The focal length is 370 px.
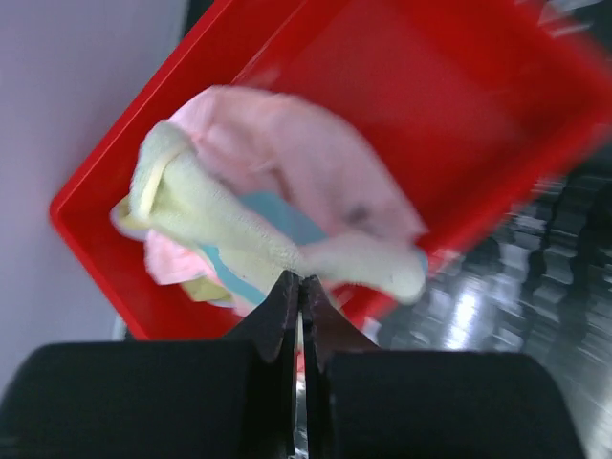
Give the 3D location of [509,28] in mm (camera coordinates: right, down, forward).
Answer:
(157, -160, 287)

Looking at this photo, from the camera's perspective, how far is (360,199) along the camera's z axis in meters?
0.33

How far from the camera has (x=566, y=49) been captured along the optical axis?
25.7 centimetres

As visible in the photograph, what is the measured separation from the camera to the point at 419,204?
345 mm

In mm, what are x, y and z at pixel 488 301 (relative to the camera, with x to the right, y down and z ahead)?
(167, 63, 342)

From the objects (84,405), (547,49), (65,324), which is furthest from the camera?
(65,324)

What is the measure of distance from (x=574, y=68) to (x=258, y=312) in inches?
11.56

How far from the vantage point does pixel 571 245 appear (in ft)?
1.05

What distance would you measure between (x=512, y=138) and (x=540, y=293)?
0.458 ft

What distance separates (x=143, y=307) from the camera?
0.37 meters

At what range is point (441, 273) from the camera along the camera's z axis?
351 mm

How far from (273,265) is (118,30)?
1.225 ft

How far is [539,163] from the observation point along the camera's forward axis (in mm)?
265

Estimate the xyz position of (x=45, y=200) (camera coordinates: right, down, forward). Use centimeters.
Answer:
(-26.4, -3.3, 37.2)

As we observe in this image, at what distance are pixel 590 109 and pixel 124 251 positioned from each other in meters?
0.43

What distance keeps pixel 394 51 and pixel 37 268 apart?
1.381 ft

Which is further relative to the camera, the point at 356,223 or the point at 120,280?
the point at 120,280

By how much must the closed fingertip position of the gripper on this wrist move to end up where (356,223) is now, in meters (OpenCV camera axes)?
(0.045, -0.028, 0.179)

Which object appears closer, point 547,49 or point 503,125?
point 547,49

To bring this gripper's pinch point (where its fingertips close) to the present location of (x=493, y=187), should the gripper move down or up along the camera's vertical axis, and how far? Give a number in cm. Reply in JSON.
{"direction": "up", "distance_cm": 5.5}

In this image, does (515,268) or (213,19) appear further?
(515,268)

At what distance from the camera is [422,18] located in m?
0.34

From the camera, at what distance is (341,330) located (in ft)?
0.29

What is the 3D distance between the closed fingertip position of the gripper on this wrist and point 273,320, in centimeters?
5.9

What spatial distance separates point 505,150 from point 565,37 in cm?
9.5

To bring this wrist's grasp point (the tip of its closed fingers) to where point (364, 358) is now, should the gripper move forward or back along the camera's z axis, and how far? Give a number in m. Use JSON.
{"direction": "back", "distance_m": 0.110}

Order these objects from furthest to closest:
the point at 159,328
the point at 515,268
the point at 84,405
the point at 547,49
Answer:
the point at 159,328
the point at 515,268
the point at 547,49
the point at 84,405
